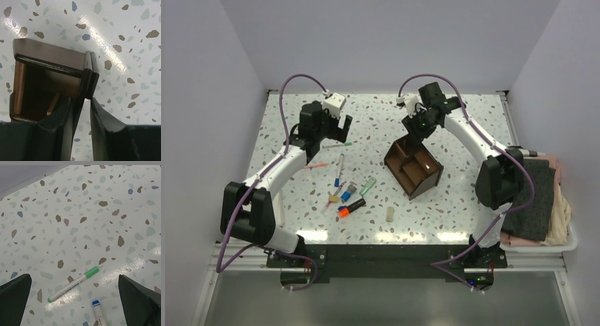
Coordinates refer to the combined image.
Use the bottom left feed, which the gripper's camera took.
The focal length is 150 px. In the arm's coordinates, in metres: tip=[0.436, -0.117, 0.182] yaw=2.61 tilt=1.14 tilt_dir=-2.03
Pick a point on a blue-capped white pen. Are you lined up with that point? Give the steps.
Blue-capped white pen: at (101, 317)
Going straight down, the gripper lands at: (91, 288)
Error right in the image: about 0.018 m
Error up in the image: about -0.053 m
Image right, in the arm's axes = (cos(yaw), sin(yaw)) = (cos(2.61), sin(2.61)) = (-0.862, 0.507)
Image up, in the arm's axes = (-sin(yaw), cos(yaw)) = (-0.507, -0.862)
Move = error right * image right + error up * image up = 0.018 * (-0.862, 0.507) + (-0.053) * (-0.507, -0.862) = (0.011, 0.055) m
Goal = tip + move = (0.436, -0.117) + (0.011, 0.055) = (0.447, -0.062) m
Length of the move = sqrt(0.011^2 + 0.055^2) = 0.056 m
Lined up (within 0.02 m)? 0.056 >= 0.02, so no
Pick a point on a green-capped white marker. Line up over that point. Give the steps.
Green-capped white marker: at (73, 284)
Going straight down, the gripper lands at: (91, 288)
Error right in the image: about -0.036 m
Error up in the image: about 0.009 m
Image right, in the arm's axes = (cos(yaw), sin(yaw)) = (cos(2.61), sin(2.61)) = (-0.862, 0.507)
Image up, in the arm's axes = (-sin(yaw), cos(yaw)) = (-0.507, -0.862)
Move = error right * image right + error up * image up = -0.036 * (-0.862, 0.507) + 0.009 * (-0.507, -0.862) = (0.026, -0.026) m
Goal = tip + move = (0.436, -0.117) + (0.026, -0.026) = (0.462, -0.143) m
Length of the move = sqrt(0.026^2 + (-0.026)^2) = 0.037 m
Lined up before moving (within 0.02 m)? 0.037 >= 0.02, so no
